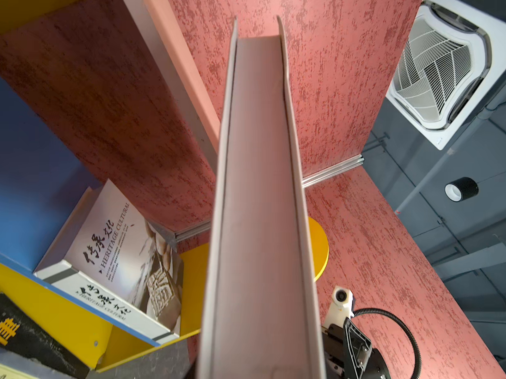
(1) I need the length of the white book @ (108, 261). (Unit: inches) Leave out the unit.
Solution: 10.0
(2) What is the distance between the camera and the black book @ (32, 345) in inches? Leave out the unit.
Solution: 12.9
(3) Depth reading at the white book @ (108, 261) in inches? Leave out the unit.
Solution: 12.7
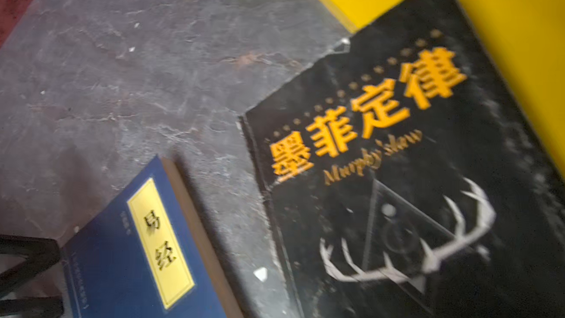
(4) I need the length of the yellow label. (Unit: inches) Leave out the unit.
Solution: 3.6
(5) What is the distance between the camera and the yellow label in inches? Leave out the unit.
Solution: 8.2
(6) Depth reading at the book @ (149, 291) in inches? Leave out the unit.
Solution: 8.4
